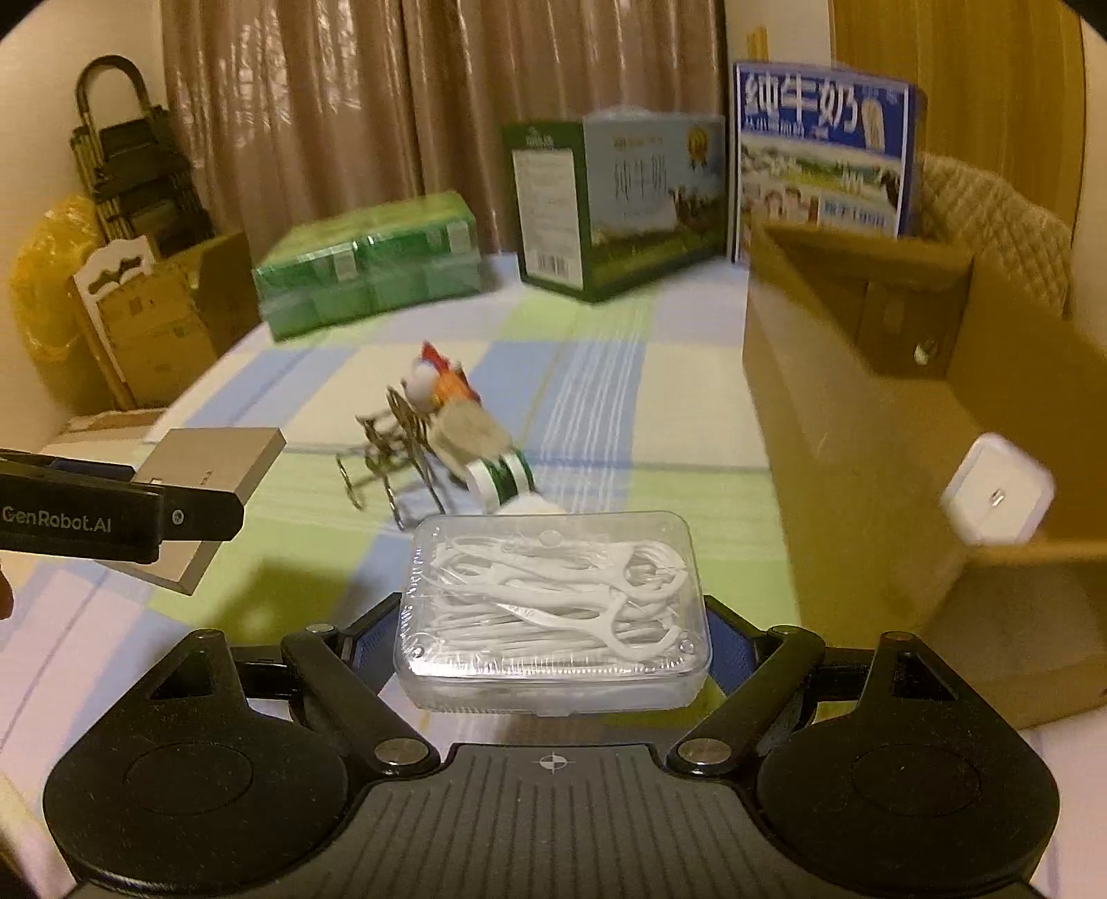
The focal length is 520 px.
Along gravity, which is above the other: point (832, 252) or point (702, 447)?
point (832, 252)
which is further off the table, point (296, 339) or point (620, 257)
point (620, 257)
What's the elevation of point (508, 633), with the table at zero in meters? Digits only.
0.110
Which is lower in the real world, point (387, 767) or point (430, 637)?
point (430, 637)
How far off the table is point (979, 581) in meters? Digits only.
0.125
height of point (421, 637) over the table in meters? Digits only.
0.111
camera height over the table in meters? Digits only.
0.213
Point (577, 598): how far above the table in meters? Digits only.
0.110
